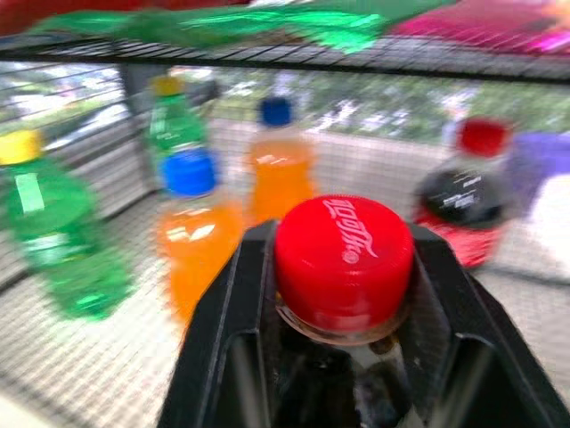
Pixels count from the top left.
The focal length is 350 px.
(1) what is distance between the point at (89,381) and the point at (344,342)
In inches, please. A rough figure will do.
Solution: 10
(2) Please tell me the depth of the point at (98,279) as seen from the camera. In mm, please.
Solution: 278
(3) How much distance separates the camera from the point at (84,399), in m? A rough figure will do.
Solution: 0.25
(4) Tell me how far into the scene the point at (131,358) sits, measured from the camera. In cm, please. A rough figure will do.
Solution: 27
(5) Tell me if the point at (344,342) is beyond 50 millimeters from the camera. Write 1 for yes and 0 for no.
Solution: 1
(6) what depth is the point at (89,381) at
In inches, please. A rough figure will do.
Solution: 10
